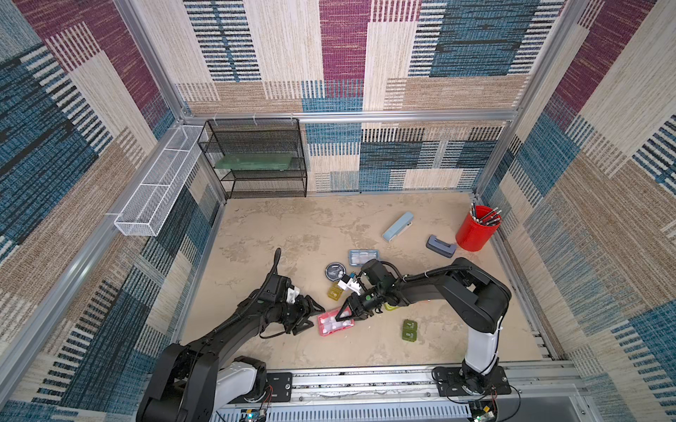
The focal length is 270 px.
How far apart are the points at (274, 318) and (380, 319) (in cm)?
36.2
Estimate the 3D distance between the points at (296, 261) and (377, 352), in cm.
42.4
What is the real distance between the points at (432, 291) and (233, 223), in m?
0.87
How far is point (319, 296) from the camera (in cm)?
91.8
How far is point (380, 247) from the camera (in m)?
1.05
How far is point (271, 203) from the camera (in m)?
1.21
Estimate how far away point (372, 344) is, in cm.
82.9
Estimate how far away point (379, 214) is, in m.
1.16
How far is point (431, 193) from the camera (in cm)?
123.2
